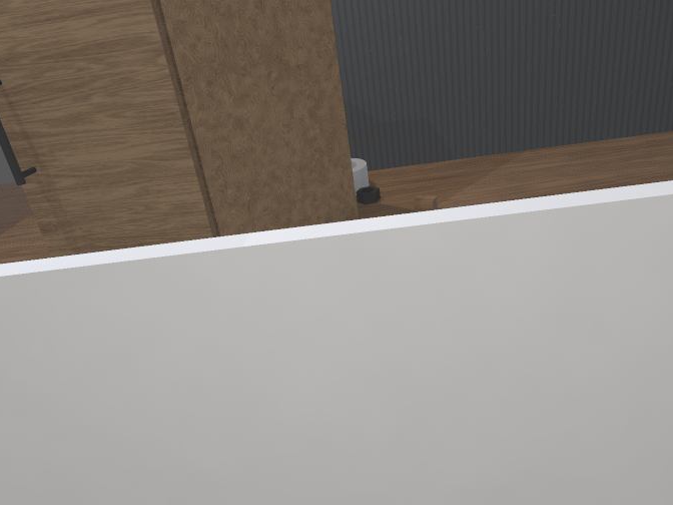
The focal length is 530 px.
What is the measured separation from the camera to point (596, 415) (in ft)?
1.21

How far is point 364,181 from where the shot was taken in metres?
1.04

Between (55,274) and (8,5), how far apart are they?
1.541 ft

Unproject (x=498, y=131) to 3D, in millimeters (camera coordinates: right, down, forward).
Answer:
(400, -299, 1322)

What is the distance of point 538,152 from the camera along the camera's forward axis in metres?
1.11

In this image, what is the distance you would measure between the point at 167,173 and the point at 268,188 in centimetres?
14.7

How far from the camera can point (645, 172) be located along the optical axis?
0.93m

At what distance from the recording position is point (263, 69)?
2.361 ft

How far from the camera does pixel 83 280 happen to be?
12.93 inches

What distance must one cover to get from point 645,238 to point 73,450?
0.41 m

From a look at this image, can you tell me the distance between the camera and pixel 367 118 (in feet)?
4.31

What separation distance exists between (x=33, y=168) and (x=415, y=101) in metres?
0.87

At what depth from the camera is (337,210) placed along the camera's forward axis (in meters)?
0.88

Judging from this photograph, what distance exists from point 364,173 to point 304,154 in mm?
249

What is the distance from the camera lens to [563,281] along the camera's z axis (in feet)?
1.06

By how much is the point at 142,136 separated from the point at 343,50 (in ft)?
2.34

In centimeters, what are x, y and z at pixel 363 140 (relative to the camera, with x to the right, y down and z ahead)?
(6.6, -28.1, 133.7)

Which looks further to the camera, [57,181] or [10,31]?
[57,181]

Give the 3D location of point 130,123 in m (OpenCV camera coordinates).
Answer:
(-0.257, -0.160, 0.660)
